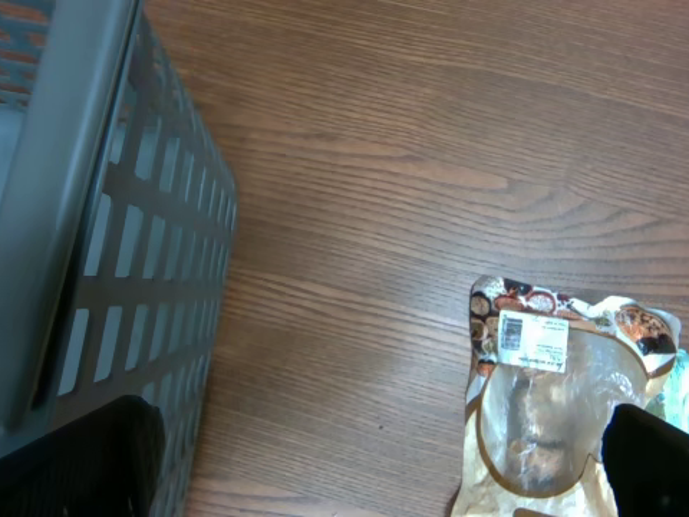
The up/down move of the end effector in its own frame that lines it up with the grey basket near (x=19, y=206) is 37 millimetres up.
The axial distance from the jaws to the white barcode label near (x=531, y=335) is 211 millimetres.
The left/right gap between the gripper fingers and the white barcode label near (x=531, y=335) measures 111 millimetres right.
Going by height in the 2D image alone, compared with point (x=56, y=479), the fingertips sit higher.
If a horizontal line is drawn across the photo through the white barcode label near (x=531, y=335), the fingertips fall below it.
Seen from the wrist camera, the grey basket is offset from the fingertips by 82 millimetres left.
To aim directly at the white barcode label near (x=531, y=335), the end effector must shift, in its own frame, down.
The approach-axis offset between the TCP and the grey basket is 30 millimetres.
